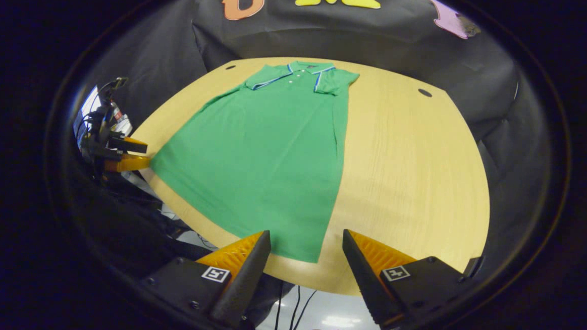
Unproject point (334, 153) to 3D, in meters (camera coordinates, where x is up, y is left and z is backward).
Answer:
(0.020, -0.065, -0.248)

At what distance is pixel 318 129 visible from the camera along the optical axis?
0.284 m

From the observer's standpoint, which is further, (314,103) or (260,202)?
(314,103)

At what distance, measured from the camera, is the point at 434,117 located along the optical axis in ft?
0.923

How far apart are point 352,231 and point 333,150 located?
15.3 cm

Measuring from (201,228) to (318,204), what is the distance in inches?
7.12

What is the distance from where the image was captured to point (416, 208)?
17.5cm

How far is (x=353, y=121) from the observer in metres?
0.290

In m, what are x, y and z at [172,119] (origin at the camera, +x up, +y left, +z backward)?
(0.162, 0.392, -0.391)

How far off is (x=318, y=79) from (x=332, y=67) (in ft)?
0.489

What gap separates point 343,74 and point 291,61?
0.272 metres

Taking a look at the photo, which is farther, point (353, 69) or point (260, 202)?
point (353, 69)

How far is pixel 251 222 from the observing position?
200 millimetres

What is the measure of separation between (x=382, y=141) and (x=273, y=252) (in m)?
0.264

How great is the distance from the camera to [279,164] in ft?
0.815

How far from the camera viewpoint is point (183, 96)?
0.499m

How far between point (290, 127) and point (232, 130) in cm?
12.3

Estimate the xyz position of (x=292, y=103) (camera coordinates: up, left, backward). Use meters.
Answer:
(0.159, 0.003, -0.342)

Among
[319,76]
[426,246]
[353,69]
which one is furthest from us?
[353,69]

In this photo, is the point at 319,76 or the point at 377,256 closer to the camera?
the point at 377,256

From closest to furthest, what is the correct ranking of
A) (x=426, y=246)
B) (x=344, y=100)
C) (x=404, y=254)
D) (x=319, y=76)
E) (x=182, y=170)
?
(x=404, y=254)
(x=426, y=246)
(x=182, y=170)
(x=344, y=100)
(x=319, y=76)

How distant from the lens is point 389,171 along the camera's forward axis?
21.8 cm

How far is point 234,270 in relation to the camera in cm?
7.7
